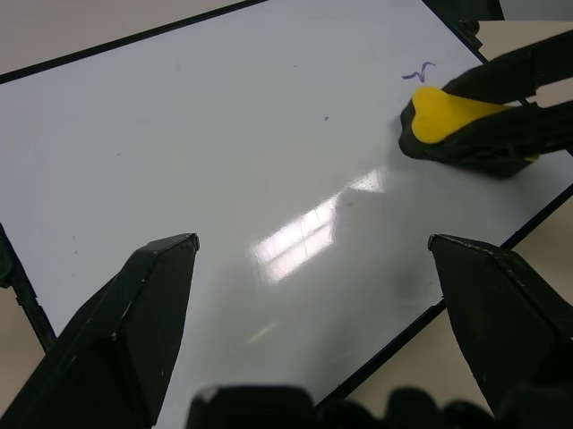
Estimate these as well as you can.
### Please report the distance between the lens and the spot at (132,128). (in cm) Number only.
16.7

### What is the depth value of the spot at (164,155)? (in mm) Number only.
163

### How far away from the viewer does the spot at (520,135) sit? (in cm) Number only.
14.8

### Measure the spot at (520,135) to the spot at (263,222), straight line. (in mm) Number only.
115

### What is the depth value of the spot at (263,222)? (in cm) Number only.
15.7

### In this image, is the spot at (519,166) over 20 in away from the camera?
No

